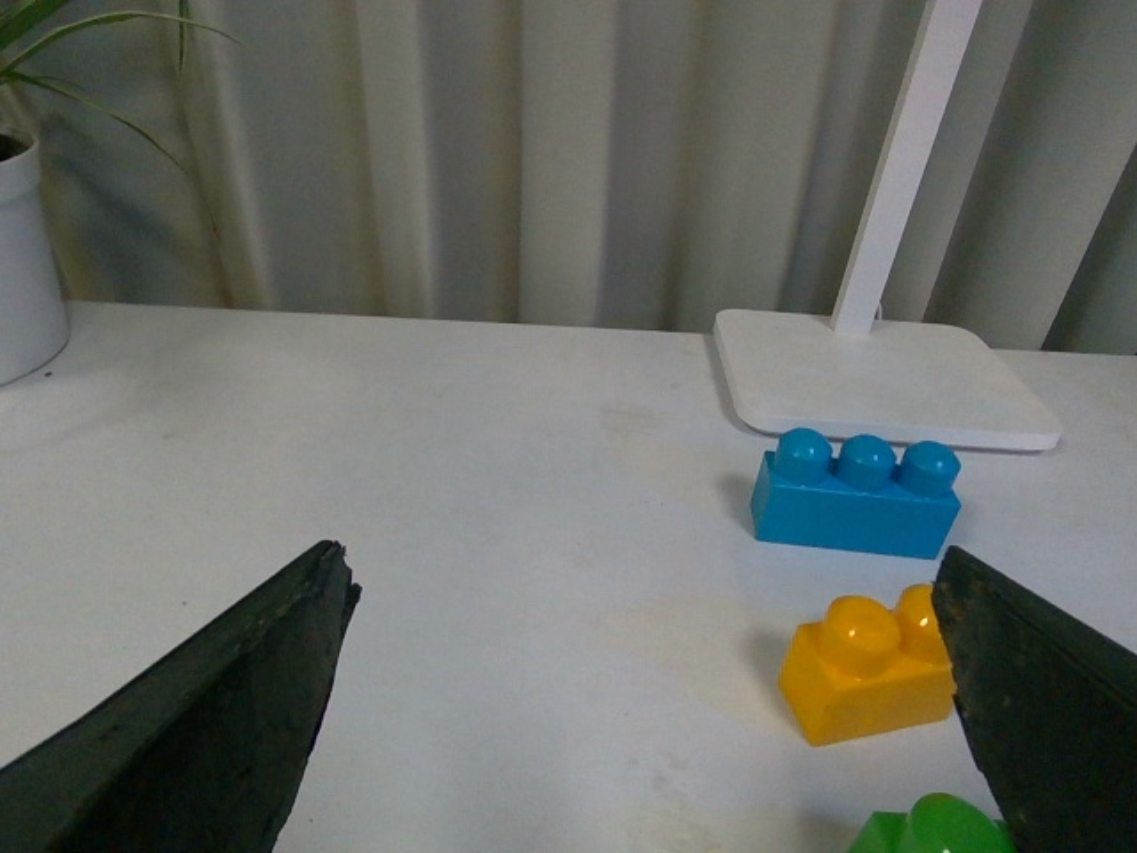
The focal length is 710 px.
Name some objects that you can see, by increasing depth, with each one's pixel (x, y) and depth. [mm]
- orange toy block: [867, 669], 254 mm
- blue toy block: [860, 498], 352 mm
- white lamp: [853, 372], 508 mm
- gray curtain: [642, 164], 587 mm

